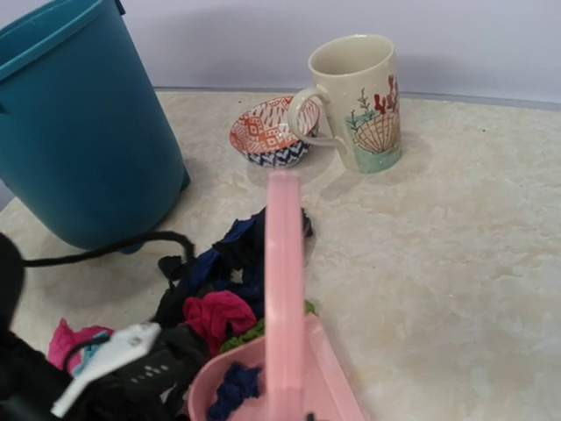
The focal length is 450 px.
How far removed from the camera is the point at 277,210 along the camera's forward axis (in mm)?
142

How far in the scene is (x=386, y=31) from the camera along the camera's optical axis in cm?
58.1

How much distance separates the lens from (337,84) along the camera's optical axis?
1.424ft

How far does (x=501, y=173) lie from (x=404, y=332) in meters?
0.221

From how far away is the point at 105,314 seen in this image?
485 mm

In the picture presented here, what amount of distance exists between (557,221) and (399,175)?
18.0 centimetres

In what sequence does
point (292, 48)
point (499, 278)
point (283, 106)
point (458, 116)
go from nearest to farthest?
point (499, 278) < point (458, 116) < point (283, 106) < point (292, 48)

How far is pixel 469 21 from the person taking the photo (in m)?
0.512

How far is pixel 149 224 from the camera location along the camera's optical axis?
1.767ft

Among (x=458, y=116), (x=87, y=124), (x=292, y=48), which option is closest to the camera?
(x=87, y=124)

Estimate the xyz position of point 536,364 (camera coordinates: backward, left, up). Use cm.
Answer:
(-31.2, -20.6, -12.1)

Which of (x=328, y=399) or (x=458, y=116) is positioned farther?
(x=458, y=116)

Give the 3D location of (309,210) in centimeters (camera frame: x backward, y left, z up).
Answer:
(-50.8, -3.8, 0.1)

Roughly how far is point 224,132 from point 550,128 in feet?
1.497

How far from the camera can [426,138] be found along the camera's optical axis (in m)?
0.536

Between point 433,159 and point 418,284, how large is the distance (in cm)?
17.6

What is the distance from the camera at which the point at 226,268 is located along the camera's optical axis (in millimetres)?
461

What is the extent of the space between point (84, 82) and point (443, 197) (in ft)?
1.266

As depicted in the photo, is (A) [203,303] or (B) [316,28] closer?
(A) [203,303]

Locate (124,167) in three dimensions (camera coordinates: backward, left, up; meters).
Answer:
(-0.477, 0.167, 0.047)

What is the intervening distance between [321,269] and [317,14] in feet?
1.252

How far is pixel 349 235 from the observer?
1.522 ft

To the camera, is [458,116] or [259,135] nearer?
[458,116]
